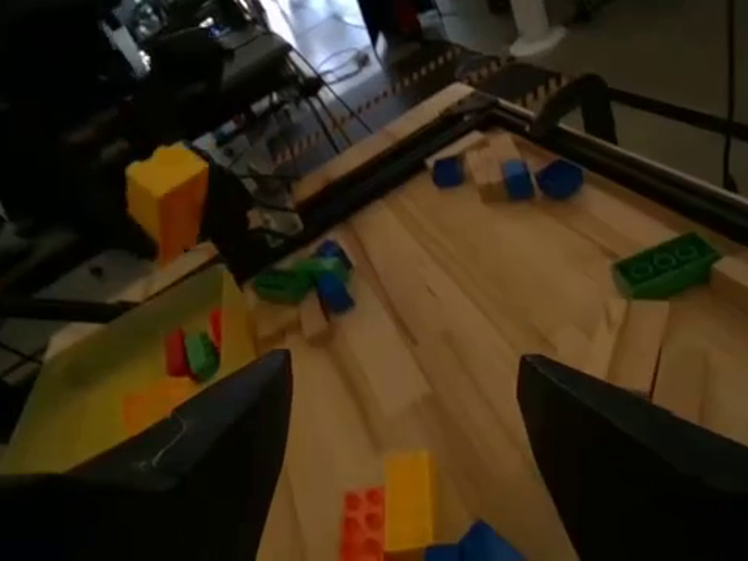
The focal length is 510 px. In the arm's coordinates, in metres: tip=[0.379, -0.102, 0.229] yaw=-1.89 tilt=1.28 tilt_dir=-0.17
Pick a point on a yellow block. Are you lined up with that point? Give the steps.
Yellow block: pixel (412, 465)
Where the gripper would land, going straight down: below the image
Offset right in the image ≈ -0.082 m
Offset up in the image ≈ 0.114 m
Image right, in the arm's axes = (cos(yaw), sin(yaw)) = (cos(-1.89), sin(-1.89)) = (-0.314, -0.949)
Image up, in the arm's axes = (-sin(yaw), cos(yaw)) = (0.949, -0.314)
Move = offset right · image right + offset up · image up = -0.082 · (-0.314, -0.949) + 0.114 · (0.949, -0.314) = (0.134, 0.042) m
New position = tip + move = (0.379, -0.102) + (0.134, 0.042) = (0.513, -0.060) m
Length of the move = √(0.134² + 0.042²) = 0.140 m
Lined up (within 0.02 m)? 0.140 ≥ 0.02, so no
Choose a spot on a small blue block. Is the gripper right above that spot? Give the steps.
Small blue block: pixel (561, 178)
Where the gripper would land, going straight down: below the image
Offset right in the image ≈ 0.097 m
Offset up in the image ≈ 0.369 m
Image right, in the arm's axes = (cos(yaw), sin(yaw)) = (cos(-1.89), sin(-1.89)) = (-0.314, -0.949)
Image up, in the arm's axes = (-sin(yaw), cos(yaw)) = (0.949, -0.314)
Move = offset right · image right + offset up · image up = 0.097 · (-0.314, -0.949) + 0.369 · (0.949, -0.314) = (0.320, -0.208) m
New position = tip + move = (0.379, -0.102) + (0.320, -0.208) = (0.699, -0.310) m
Length of the move = √(0.320² + (-0.208)²) = 0.382 m
Lined up (within 0.02 m)? 0.382 ≥ 0.02, so no
